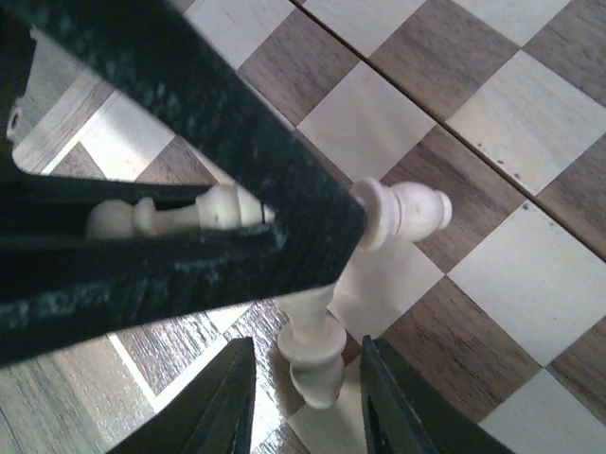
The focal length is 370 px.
[request] Does the camera see pixel x=174, y=201 at a greater distance than pixel x=451, y=161?
(A) No
(B) Yes
[reply] (A) No
[request] Depth estimate for pixel x=76, y=437, please.
(A) 5.8 inches
(B) 8.7 inches
(C) 3.9 inches
[reply] (A) 5.8 inches
[request] Please tell me the depth of pixel x=375, y=215 as seen from the camera.
(A) 1.4 inches
(B) 2.8 inches
(C) 5.6 inches
[reply] (B) 2.8 inches
[request] Depth-wise, which is further back, pixel x=146, y=226 or pixel x=64, y=130?
(A) pixel x=64, y=130
(B) pixel x=146, y=226
[reply] (A) pixel x=64, y=130
[request] Measure the straight-line distance from pixel x=174, y=201 to pixel x=451, y=161.
(A) 4.5 inches
(B) 2.9 inches
[reply] (B) 2.9 inches
[request] What's the camera depth reading for pixel x=537, y=325?
(A) 2.5 inches
(B) 3.5 inches
[reply] (B) 3.5 inches
[request] What is the true 3D distance from pixel x=537, y=325 to pixel x=64, y=130?
(A) 6.6 inches
(B) 3.4 inches
(C) 13.0 inches
[reply] (A) 6.6 inches
